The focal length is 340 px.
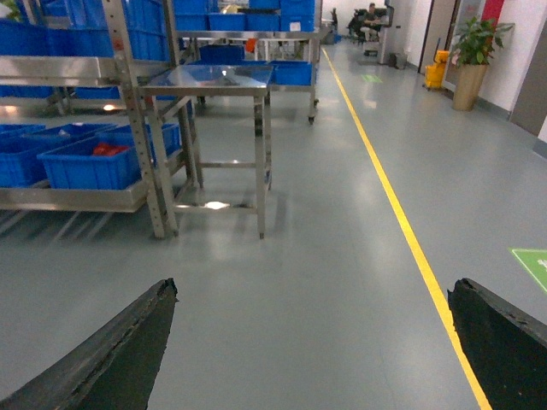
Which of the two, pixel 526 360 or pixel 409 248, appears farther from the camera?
pixel 409 248

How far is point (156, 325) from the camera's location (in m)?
0.09

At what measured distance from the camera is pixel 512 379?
0.259 feet

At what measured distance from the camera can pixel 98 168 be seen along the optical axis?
4.913 feet

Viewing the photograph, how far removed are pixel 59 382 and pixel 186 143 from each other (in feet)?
7.28

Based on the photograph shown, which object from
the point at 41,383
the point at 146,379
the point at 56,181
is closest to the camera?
the point at 41,383

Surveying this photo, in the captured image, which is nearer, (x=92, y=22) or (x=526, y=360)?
(x=526, y=360)

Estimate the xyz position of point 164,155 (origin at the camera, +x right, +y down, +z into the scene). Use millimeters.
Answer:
(-542, -268, 1626)

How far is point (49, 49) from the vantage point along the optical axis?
1700mm

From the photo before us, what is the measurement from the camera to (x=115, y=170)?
150.5 cm

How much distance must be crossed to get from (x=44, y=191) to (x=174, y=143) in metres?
0.90

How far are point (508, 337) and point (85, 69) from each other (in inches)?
59.12

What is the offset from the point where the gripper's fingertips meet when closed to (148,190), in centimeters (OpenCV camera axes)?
(-63.8, -13.1, 155.1)

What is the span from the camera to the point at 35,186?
5.118 ft

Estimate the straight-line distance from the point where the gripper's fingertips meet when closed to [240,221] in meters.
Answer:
1.89

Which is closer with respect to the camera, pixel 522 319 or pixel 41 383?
pixel 41 383

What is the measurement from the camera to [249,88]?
4.669 ft

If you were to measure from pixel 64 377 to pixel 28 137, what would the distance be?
2.35 metres

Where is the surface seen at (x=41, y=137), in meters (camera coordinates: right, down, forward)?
(-1.336, -0.425, 1.925)

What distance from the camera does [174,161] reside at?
2110mm

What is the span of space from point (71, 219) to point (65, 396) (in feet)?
7.46

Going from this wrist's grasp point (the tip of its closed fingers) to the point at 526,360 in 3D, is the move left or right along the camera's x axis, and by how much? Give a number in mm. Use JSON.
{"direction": "right", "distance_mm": 45}

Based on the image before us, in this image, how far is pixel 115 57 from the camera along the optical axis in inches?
52.70

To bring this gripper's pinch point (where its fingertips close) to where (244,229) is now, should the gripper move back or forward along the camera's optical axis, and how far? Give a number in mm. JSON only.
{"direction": "forward", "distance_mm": 1814}

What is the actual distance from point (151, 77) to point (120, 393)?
179.9 centimetres

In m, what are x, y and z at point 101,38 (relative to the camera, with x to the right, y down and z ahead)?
(-0.858, -0.844, 1.652)

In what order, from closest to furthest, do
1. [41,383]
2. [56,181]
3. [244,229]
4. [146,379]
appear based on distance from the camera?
[41,383] → [146,379] → [56,181] → [244,229]
